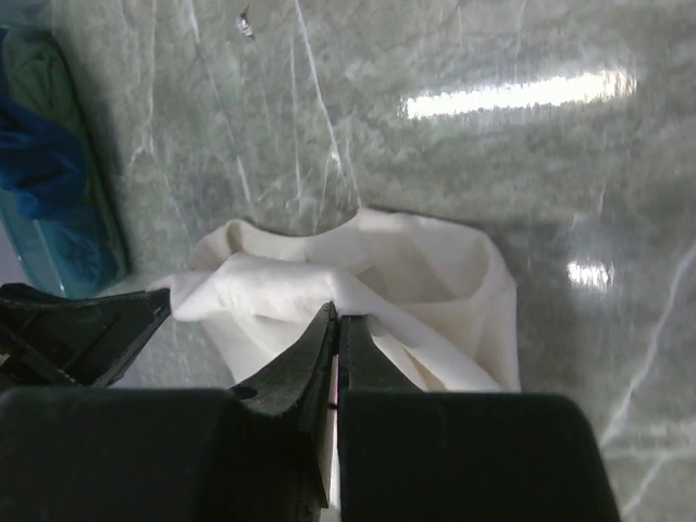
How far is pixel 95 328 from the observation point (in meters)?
0.288

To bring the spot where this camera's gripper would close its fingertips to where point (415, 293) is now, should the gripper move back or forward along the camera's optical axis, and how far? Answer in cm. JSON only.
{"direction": "forward", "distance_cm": 6.9}

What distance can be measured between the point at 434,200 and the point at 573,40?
84mm

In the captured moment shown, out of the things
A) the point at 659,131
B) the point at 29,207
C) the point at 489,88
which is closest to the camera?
the point at 659,131

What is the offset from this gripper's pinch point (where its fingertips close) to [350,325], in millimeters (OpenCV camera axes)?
(4, 0, -31)

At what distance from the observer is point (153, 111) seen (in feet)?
1.192

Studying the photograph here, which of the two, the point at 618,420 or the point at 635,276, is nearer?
the point at 635,276

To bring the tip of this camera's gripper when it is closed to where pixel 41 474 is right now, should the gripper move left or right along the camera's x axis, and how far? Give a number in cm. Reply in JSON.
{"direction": "left", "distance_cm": 1.7}

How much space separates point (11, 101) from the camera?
384 mm

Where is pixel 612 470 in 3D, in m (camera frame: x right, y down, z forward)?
(0.113, 0.094, 0.187)

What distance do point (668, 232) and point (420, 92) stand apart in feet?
0.362

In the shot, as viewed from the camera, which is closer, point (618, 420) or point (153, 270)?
point (618, 420)

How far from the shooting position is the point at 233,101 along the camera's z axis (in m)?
0.282

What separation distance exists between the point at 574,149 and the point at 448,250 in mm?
69

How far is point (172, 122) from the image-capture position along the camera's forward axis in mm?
348

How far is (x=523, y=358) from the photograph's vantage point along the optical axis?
7.80 inches

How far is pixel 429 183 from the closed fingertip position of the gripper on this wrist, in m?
0.084

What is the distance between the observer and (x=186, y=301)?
0.910 feet

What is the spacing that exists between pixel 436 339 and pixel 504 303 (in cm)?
4.1

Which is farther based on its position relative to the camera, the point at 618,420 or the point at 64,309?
the point at 64,309

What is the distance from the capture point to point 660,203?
0.465 feet

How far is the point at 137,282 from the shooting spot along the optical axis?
554 mm

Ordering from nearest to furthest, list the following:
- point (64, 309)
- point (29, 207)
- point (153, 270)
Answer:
point (64, 309), point (29, 207), point (153, 270)

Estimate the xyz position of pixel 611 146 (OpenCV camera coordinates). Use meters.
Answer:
(0.088, -0.039, 0.146)

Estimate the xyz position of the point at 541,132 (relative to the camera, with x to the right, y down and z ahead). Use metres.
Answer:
(0.069, -0.048, 0.160)

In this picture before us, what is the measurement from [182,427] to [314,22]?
0.225 m

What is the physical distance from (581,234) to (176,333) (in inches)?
18.85
